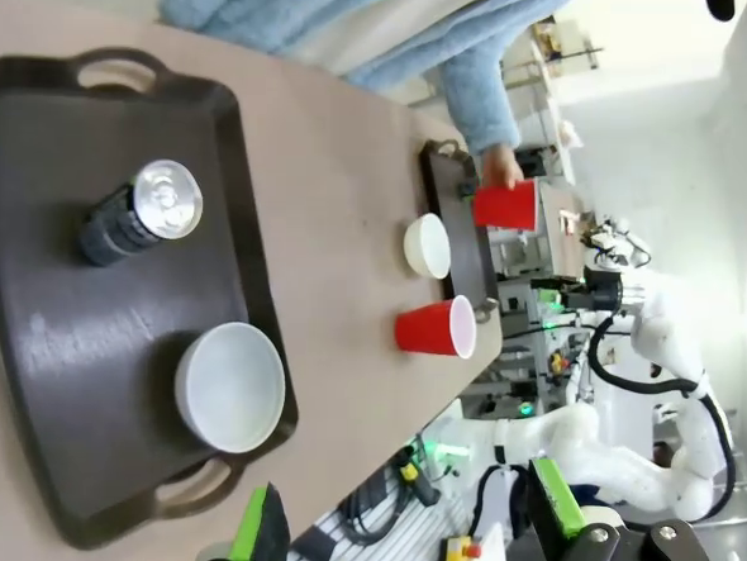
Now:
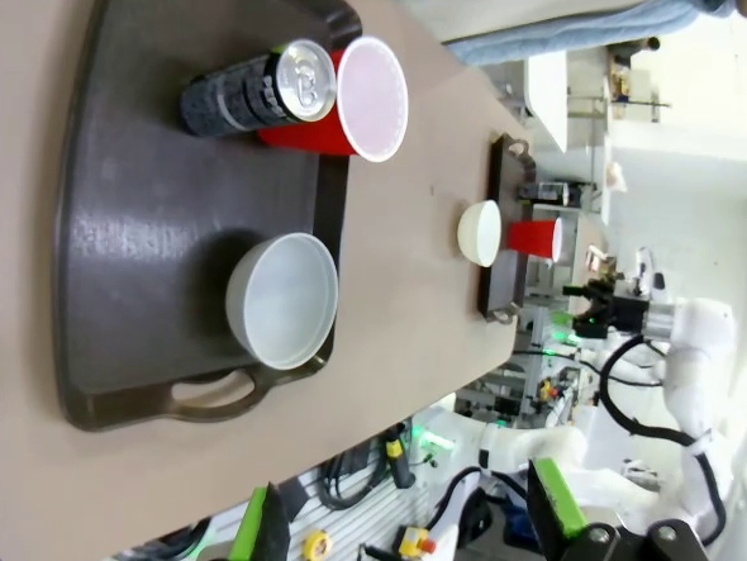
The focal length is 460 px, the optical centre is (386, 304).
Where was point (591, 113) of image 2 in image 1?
[528, 79]
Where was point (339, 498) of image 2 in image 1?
[368, 533]
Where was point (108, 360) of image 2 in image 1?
[90, 484]
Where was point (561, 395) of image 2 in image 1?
[575, 362]
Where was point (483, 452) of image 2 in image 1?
[498, 449]
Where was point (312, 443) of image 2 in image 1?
[309, 499]
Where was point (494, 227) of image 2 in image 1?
[440, 238]
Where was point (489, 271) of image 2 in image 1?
[449, 279]
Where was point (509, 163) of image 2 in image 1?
[443, 167]
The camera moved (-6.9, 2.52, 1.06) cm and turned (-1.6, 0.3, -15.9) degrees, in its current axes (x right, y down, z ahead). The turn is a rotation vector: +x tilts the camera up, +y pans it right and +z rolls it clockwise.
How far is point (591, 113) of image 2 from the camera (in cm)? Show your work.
Same point in image 1: (528, 79)
Lens distortion: too large to triangulate
Depth by eye ≈ 376.4 cm
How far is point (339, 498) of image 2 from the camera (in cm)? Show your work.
Same point in image 1: (368, 533)
Lens distortion: too large to triangulate
Depth by eye ≈ 83.2 cm
